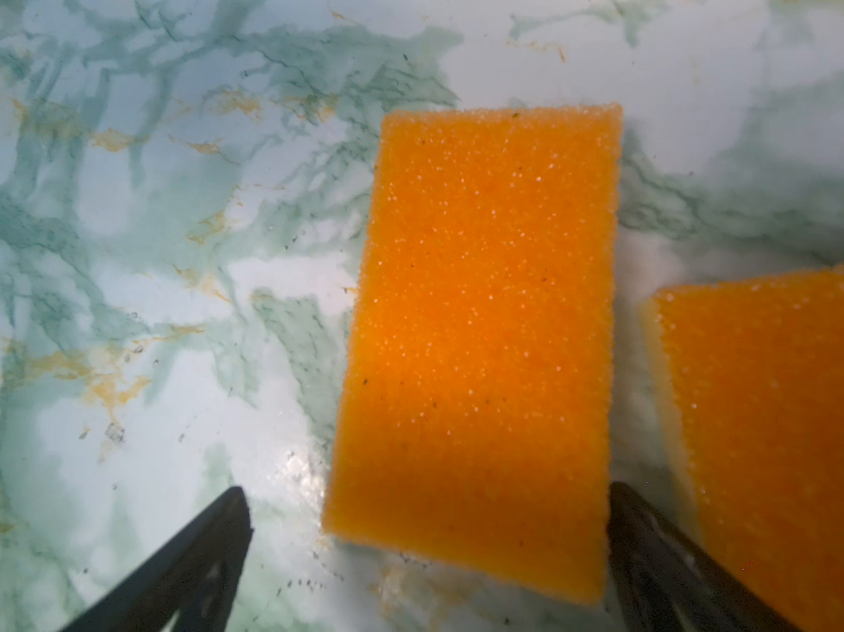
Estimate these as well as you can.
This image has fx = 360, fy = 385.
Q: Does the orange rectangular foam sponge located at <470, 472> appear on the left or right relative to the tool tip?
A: Right
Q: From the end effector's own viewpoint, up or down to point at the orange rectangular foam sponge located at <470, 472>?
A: Up
